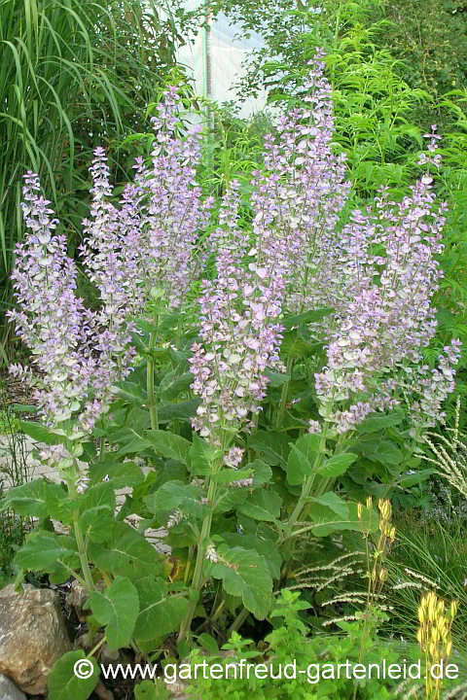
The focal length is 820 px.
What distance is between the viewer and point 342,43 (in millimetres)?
4199

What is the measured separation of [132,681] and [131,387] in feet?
2.89

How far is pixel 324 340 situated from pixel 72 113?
379 cm

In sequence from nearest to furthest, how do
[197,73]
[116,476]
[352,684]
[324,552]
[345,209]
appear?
[352,684], [116,476], [324,552], [345,209], [197,73]

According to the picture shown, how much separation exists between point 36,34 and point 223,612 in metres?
3.52

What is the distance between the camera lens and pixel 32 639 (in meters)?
2.35

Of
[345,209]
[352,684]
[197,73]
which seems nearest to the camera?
[352,684]

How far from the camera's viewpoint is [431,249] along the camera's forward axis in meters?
2.68

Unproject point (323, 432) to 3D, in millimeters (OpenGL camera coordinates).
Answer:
(256, -234, -2320)

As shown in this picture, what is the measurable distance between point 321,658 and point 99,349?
3.56 feet

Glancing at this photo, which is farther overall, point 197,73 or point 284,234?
point 197,73

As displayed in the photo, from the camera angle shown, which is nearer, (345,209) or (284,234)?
(284,234)

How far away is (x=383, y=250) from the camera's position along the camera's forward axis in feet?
11.5

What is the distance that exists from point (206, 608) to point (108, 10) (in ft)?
13.8

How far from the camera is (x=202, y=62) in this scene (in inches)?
363

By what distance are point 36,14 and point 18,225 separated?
116cm

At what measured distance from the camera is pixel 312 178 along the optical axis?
8.27 ft

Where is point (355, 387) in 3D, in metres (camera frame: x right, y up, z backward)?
(0.34, -0.10, -2.28)

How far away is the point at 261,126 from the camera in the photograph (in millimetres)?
7191

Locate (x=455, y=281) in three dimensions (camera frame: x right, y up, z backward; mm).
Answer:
(956, 295, -3504)

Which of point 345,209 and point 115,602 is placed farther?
point 345,209

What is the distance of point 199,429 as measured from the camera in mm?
2324

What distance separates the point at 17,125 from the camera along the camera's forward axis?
4809 millimetres
